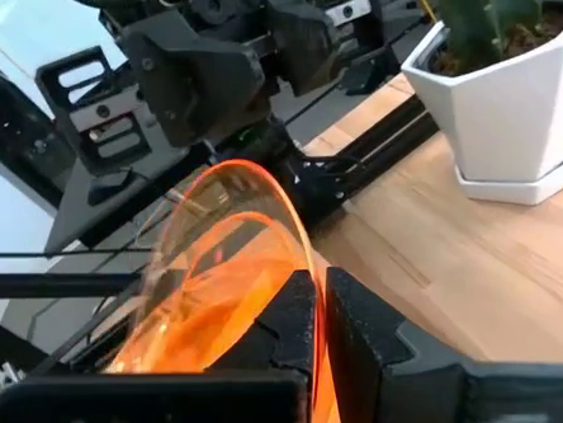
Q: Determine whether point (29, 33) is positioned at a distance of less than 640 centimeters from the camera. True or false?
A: true
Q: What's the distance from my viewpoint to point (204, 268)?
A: approximately 20.1 centimeters
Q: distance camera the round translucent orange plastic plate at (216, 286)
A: approximately 19.2 centimeters
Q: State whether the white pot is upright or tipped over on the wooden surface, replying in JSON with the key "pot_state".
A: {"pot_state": "upright"}
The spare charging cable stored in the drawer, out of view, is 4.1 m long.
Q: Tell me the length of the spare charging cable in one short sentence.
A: The spare charging cable is 4.1 m long.
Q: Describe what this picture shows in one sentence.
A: A tilted close-up view shows black gripper jaws at a translucent orange curved piece of plastic, with black mechanical equipment behind it and a green plant in a white pot on a light wooden surface.
